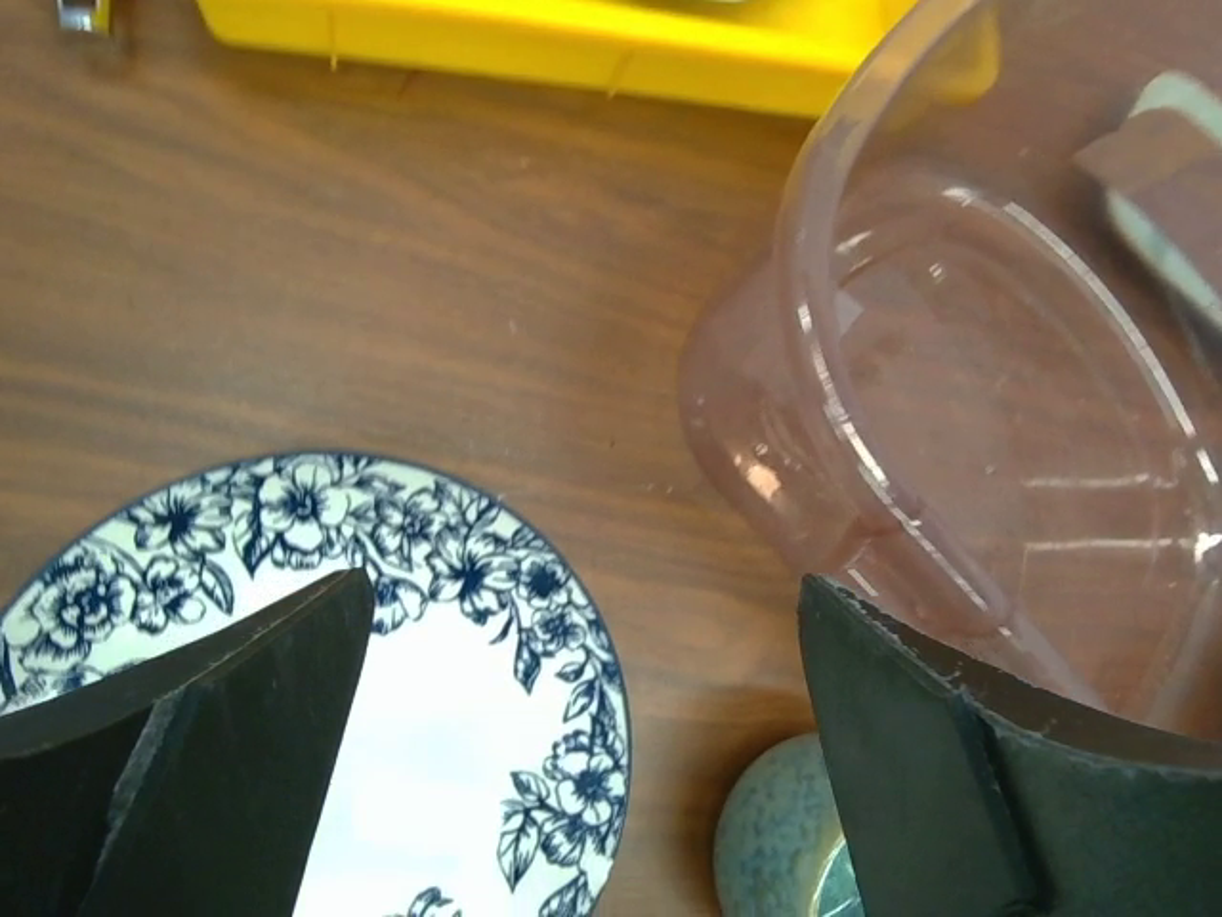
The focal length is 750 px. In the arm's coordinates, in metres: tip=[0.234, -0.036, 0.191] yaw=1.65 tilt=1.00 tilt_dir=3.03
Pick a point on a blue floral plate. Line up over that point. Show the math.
Blue floral plate: pixel (478, 801)
Where the gripper would land: (489, 575)
Offset right in the image: about -0.002 m
Offset up in the image: about -0.082 m
Image right, in the arm's axes = (cos(yaw), sin(yaw)) = (cos(1.65), sin(1.65)) = (-0.079, 0.997)
Image up, in the arm's axes = (-sin(yaw), cos(yaw)) = (-0.997, -0.079)
Move = offset right * image right + offset up * image up = -0.002 * (-0.079, 0.997) + (-0.082) * (-0.997, -0.079) = (0.082, 0.004) m
New position = tip + move = (0.234, -0.036) + (0.082, 0.004) = (0.316, -0.032) m
Length of the move = sqrt(0.082^2 + 0.004^2) = 0.082 m
Lined up to begin with (within 0.02 m)? 0.082 >= 0.02, so no
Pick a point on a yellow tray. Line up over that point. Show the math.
Yellow tray: pixel (766, 56)
Where the gripper would land: (489, 575)
Offset right in the image: about 0.118 m
Offset up in the image: about 0.236 m
Image right, in the arm's axes = (cos(yaw), sin(yaw)) = (cos(1.65), sin(1.65)) = (-0.079, 0.997)
Image up, in the arm's axes = (-sin(yaw), cos(yaw)) = (-0.997, -0.079)
Move = offset right * image right + offset up * image up = 0.118 * (-0.079, 0.997) + 0.236 * (-0.997, -0.079) = (-0.245, 0.099) m
New position = tip + move = (0.234, -0.036) + (-0.245, 0.099) = (-0.011, 0.063) m
Length of the move = sqrt((-0.245)^2 + 0.099^2) = 0.264 m
Lined up to begin with (within 0.02 m)? 0.264 >= 0.02, so no
